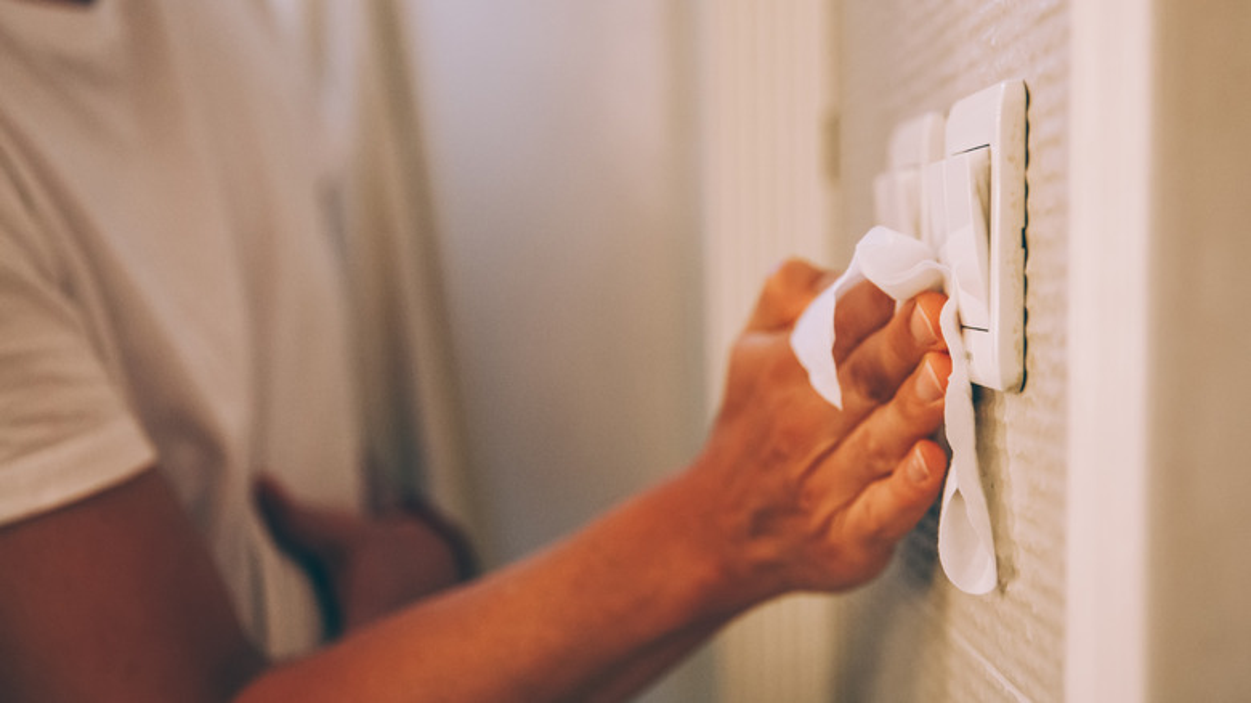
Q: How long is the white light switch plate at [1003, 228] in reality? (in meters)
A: 0.082 m
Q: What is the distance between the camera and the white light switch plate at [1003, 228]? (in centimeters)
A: 25.1 cm
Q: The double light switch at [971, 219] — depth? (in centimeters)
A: 26.0 cm
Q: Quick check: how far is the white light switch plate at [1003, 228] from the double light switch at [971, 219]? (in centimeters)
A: 1.1 cm
